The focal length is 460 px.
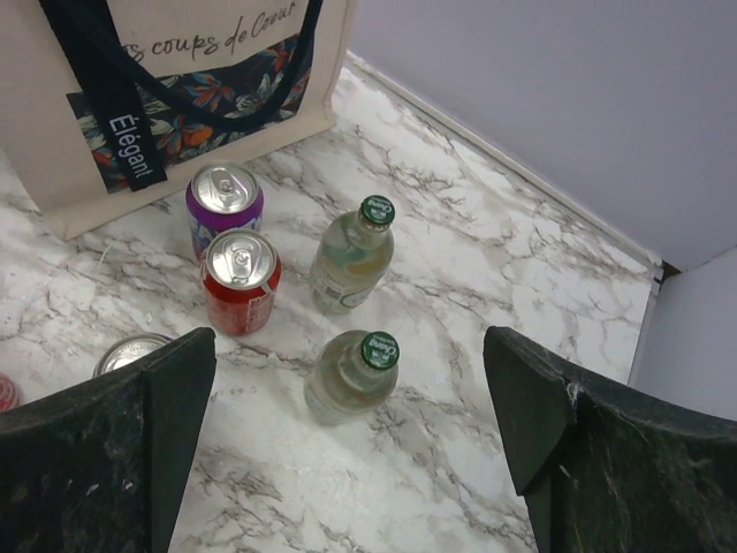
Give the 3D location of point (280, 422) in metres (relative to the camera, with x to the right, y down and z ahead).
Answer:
(-0.085, 0.136, 0.428)

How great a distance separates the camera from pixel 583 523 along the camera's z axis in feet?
0.28

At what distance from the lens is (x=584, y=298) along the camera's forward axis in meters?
0.59

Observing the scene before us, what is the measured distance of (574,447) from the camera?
87mm

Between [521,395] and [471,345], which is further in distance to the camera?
[471,345]

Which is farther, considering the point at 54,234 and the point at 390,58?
the point at 390,58

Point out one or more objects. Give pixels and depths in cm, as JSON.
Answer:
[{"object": "red can", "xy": [243, 280], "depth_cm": 35.5}, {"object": "purple can", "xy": [225, 207], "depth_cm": 37.3}]

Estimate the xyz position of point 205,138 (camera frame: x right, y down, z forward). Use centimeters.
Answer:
(-16.9, -14.3, 46.3)

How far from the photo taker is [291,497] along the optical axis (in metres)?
0.41

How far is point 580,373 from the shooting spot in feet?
0.33

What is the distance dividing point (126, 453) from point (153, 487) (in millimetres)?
17

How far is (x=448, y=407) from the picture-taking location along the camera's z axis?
47.9 centimetres

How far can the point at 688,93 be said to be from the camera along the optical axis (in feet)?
1.62

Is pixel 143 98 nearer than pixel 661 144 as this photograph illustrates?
Yes

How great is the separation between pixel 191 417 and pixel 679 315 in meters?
0.67

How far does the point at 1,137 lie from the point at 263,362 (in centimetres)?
27.4

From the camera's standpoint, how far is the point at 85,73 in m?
0.32

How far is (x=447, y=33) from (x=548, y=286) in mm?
347
